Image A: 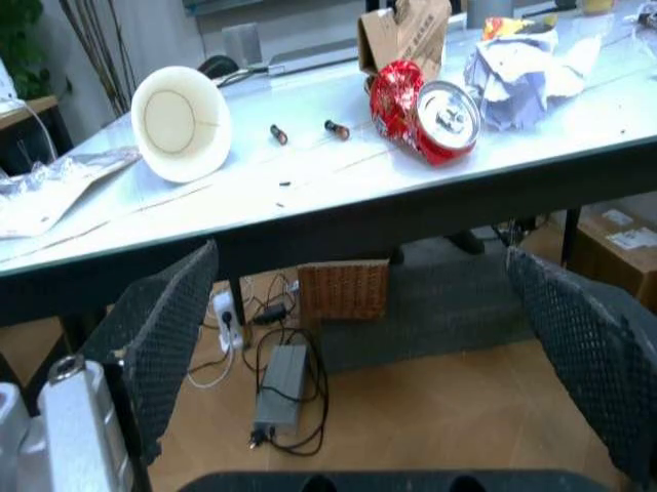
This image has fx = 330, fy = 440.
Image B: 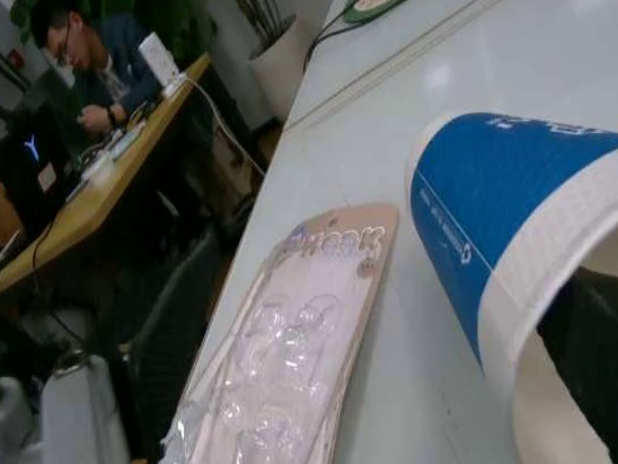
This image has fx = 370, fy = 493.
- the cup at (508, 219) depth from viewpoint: 0.105 meters
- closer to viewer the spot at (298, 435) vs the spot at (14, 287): The spot at (298, 435)
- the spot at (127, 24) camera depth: 1.762 meters
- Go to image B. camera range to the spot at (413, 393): 0.172 meters
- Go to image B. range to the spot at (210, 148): 2.079 meters
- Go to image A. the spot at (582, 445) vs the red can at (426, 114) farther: The spot at (582, 445)
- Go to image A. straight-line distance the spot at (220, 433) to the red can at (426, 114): 1.045 meters
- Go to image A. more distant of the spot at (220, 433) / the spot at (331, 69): The spot at (220, 433)
